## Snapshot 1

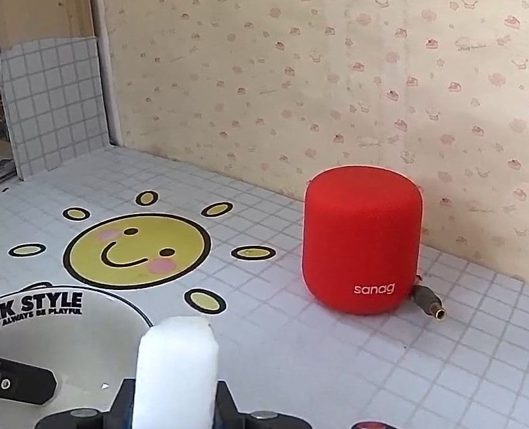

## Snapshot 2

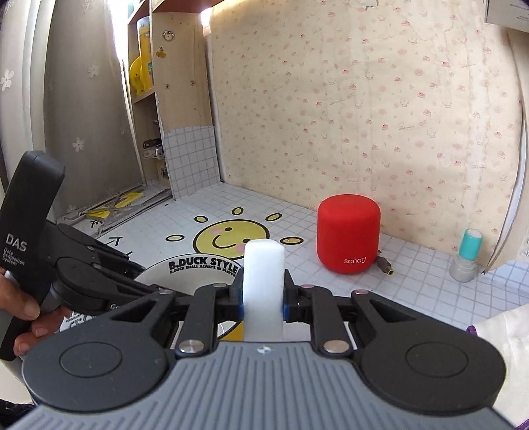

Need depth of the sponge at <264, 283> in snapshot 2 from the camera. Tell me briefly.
The camera is 0.098 meters from the sponge at <264, 283> in snapshot 2.

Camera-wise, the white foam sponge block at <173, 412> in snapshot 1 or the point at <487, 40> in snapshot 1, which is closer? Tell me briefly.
The white foam sponge block at <173, 412> in snapshot 1 is the nearer one.

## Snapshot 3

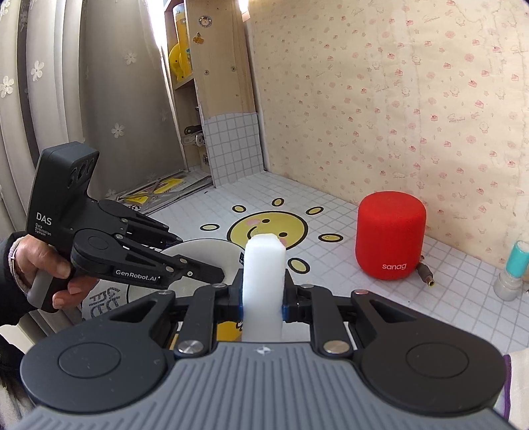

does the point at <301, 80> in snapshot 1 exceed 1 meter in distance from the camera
no

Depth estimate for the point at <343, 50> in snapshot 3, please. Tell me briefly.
0.290 meters.

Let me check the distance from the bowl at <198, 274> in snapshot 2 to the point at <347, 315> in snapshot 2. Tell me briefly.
roughly 0.187 meters

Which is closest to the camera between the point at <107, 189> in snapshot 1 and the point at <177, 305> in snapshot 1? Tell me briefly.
The point at <177, 305> in snapshot 1 is closest.

